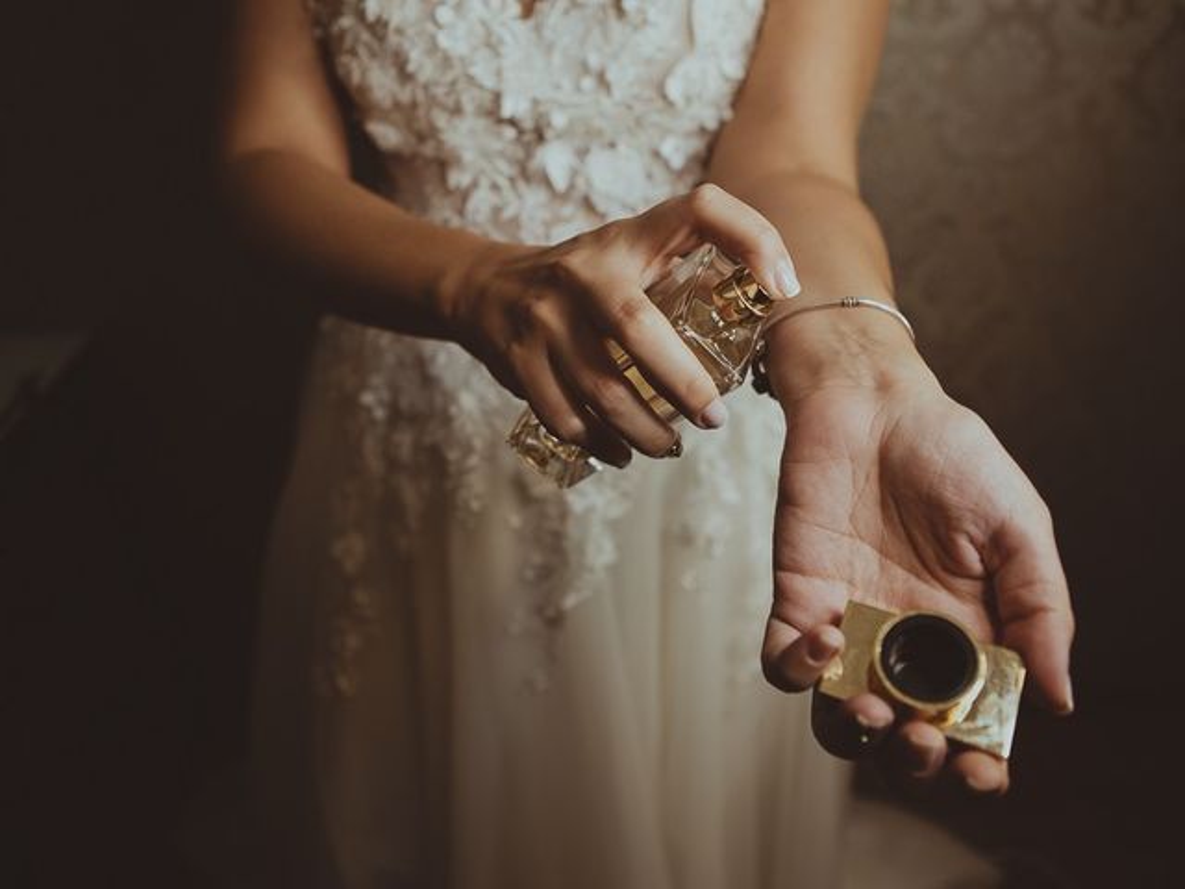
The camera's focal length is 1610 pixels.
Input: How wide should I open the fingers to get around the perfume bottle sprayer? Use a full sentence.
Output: The perfume bottle sprayer has a width of 1.7 inches.
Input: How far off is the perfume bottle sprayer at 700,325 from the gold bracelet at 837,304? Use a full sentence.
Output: The distance from the gold bracelet at 837,304 to the perfume bottle sprayer at 700,325 is 2.7 inches.
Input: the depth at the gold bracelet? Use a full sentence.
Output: The gold bracelet lies at roughly 23.1 inches from the camera.
